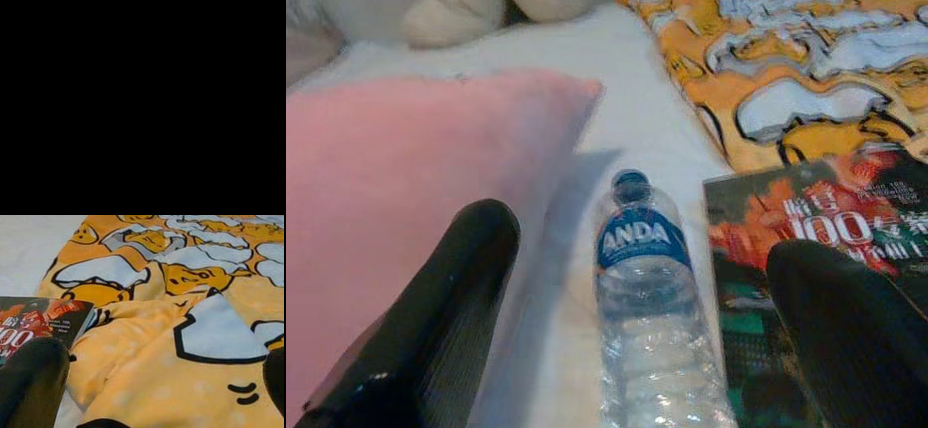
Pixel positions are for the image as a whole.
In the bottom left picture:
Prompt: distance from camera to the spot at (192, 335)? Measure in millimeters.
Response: 245 mm

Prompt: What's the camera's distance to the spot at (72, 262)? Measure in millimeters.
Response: 495 mm

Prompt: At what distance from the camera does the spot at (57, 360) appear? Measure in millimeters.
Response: 93 mm

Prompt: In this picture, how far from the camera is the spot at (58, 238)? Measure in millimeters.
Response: 644 mm

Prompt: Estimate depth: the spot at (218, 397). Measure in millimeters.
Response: 213 mm

